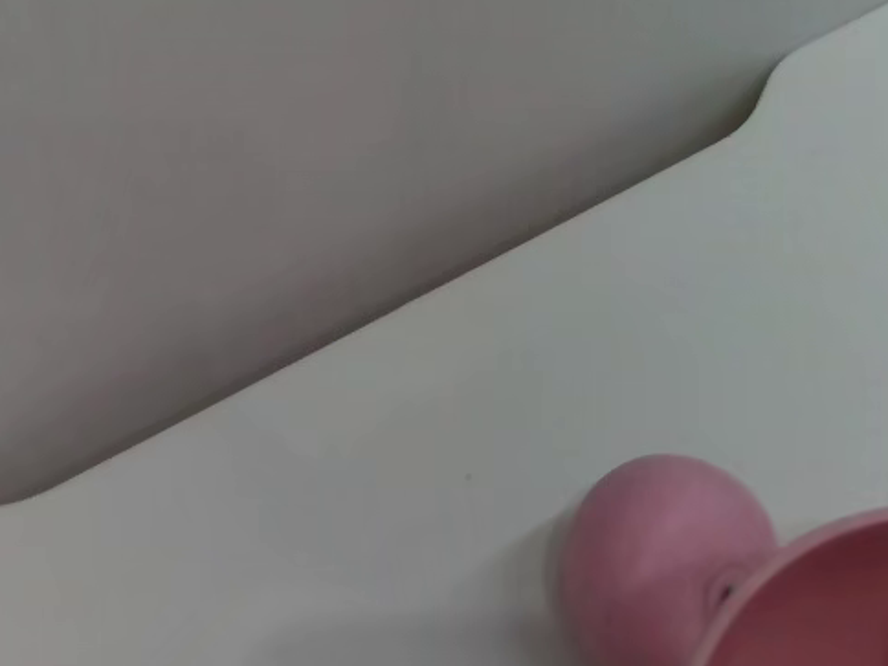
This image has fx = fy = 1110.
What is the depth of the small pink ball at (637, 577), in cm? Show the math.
Real size ≈ 6.5 cm
Edge pixels: (579, 651), (721, 472)
Size in pixels = √((721 − 579)² + (651 − 472)²) = 228 px
Depth = focal length × real size ÷ size in pixels = 1110 × 6.5 ÷ 228 = 31.6 cm
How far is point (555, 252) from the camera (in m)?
0.435
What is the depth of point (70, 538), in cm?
37.8
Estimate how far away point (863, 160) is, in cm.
44.7
